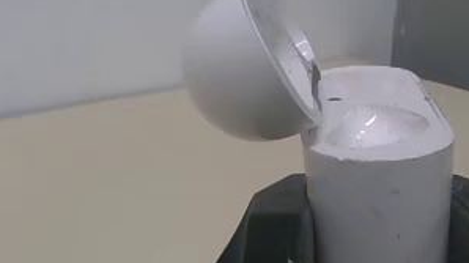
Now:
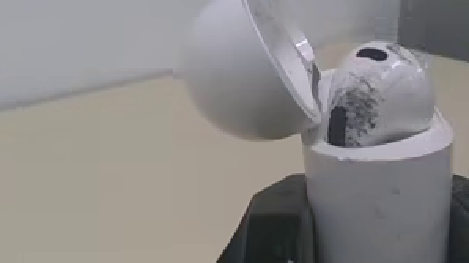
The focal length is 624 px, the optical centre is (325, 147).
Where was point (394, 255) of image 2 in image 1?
moved
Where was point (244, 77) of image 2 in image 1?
moved
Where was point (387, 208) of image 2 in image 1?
moved
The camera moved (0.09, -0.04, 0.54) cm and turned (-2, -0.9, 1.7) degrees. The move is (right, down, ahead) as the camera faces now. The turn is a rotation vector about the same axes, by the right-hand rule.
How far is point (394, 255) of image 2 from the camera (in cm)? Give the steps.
Same point in image 1: it moved, so can't triangulate
Estimated depth ≈ 7.8 cm
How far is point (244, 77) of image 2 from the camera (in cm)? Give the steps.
Same point in image 1: it moved, so can't triangulate
Estimated depth ≈ 7.2 cm
